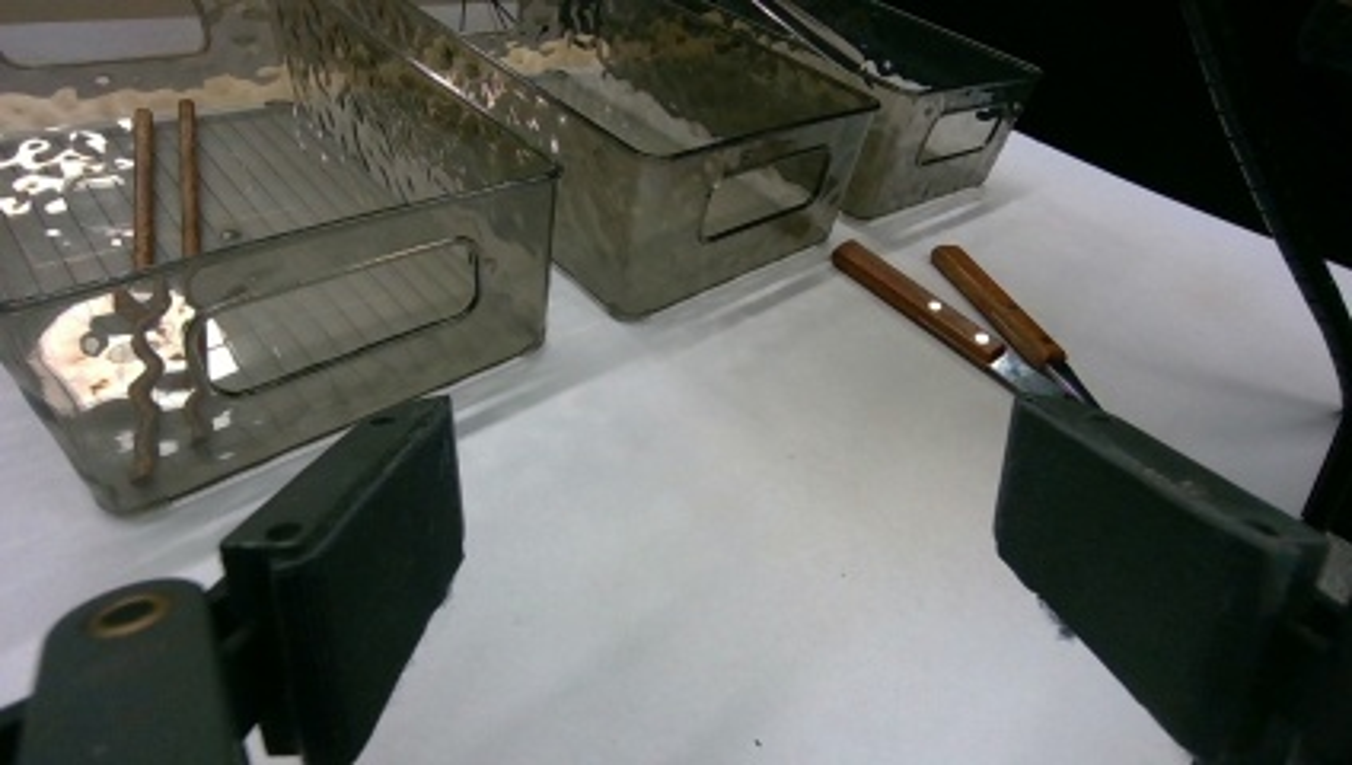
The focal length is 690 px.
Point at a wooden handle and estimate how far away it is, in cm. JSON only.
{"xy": [856, 262], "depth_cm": 35.0}
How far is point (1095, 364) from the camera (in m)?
0.336
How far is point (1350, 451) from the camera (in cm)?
31.6
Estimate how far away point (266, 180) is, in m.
0.332
